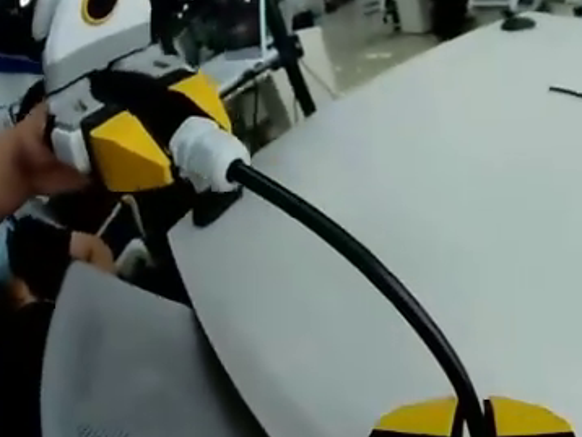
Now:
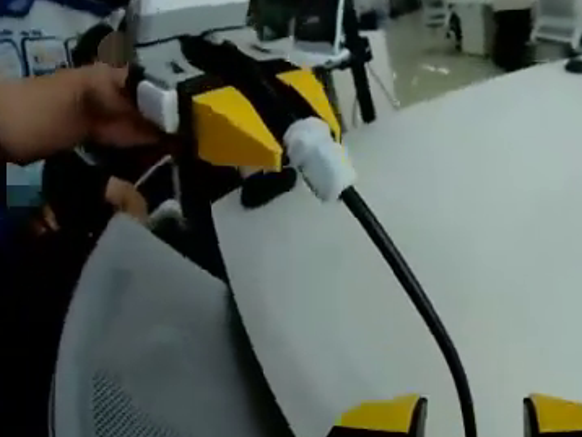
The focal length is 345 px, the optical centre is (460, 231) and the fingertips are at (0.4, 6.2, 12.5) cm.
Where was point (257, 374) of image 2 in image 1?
[234, 395]
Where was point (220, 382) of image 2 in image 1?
[199, 410]
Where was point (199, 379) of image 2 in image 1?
[177, 410]
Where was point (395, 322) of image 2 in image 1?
[359, 311]
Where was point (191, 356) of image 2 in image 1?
[165, 389]
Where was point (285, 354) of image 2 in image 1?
[255, 368]
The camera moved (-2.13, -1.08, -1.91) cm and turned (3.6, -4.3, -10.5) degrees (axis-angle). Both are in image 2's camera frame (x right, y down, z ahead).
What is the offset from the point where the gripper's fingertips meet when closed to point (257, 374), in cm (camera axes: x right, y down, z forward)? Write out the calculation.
In image 1: (234, 395)
Lens distortion: too large to triangulate
Estimated depth ~ 26.7 cm
Right of the camera ~ -19.4 cm
Down from the camera ~ 13.7 cm
From the fingertips = (right, down, depth) - fingertips = (-19.4, 13.7, 26.7) - (0.4, 6.2, 12.5) = (-19.8, 7.5, 14.2) cm
Between the fingers? no
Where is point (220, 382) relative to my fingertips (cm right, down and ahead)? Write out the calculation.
In image 1: (199, 410)
Lens distortion: too large to triangulate
Estimated depth ~ 23.0 cm
Right of the camera ~ -21.5 cm
Down from the camera ~ 13.5 cm
From the fingertips = (right, down, depth) - fingertips = (-21.5, 13.5, 23.0) - (0.4, 6.2, 12.5) = (-21.9, 7.3, 10.5) cm
Between the fingers? no
